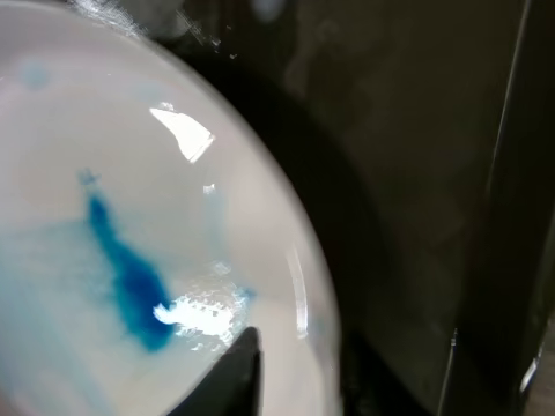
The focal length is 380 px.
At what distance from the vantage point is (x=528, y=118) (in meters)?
0.083

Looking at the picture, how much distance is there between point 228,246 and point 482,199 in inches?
2.79

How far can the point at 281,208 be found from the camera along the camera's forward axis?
4.13 inches

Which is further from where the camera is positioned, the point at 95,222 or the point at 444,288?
the point at 95,222

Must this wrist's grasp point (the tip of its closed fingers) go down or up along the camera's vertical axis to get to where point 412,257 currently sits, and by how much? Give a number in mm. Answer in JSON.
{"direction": "up", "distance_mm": 21}

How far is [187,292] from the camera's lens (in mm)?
122

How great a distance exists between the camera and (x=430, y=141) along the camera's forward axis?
0.300 ft

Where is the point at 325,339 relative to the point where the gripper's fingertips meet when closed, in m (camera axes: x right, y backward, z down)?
(0.008, -0.015, 0.004)

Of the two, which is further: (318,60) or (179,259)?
(179,259)

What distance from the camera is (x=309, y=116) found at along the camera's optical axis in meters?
0.100

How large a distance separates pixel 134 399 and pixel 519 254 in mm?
137

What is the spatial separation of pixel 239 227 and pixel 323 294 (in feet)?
0.101

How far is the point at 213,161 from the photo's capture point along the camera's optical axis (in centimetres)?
10.8

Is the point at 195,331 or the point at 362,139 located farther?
the point at 195,331

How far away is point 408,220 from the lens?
0.320 ft

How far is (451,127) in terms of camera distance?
0.089m

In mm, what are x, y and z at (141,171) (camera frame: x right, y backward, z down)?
(-41, -117, -11)

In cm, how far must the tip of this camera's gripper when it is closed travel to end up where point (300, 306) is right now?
1.6

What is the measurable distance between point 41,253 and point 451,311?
14.0cm

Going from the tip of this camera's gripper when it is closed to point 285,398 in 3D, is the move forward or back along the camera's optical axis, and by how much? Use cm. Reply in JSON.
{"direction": "forward", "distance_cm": 2.2}

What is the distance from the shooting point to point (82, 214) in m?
0.129

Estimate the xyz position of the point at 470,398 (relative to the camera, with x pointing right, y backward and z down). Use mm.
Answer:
(55, -103, 54)

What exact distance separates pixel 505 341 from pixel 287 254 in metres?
0.063

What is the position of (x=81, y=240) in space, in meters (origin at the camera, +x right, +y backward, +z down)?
(-0.067, -0.132, 0.011)

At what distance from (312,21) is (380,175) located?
4.3cm
